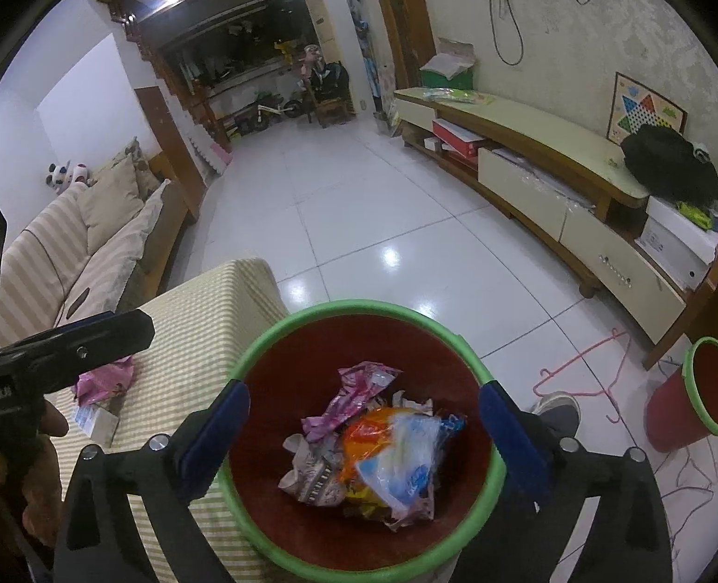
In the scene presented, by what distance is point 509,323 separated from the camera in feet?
2.394

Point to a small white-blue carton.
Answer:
(96,422)

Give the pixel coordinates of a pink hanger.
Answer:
(582,377)

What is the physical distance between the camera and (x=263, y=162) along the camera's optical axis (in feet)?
7.316

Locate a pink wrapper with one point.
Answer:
[105, 380]

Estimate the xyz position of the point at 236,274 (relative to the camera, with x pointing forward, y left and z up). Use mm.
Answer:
(424, 193, 29)

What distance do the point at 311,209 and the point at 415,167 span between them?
630 mm

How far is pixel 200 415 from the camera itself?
0.078 meters

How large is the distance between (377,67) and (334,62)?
16.48 inches

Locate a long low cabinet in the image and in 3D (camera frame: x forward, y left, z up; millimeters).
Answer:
(540, 168), at (759, -606, 422)

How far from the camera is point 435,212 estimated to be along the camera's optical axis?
1.148 meters

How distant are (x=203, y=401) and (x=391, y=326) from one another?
22.1cm

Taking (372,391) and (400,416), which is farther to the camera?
(372,391)

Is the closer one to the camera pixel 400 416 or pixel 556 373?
pixel 400 416

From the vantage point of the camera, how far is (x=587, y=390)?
52.9 centimetres

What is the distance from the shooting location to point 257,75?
314.6cm

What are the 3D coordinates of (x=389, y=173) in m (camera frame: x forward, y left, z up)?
(1.488, -0.167, 0.653)

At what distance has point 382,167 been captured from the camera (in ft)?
5.127

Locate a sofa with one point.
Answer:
(75, 243)

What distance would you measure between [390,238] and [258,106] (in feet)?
12.296

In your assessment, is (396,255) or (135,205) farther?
(135,205)

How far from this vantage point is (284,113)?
11.291 ft
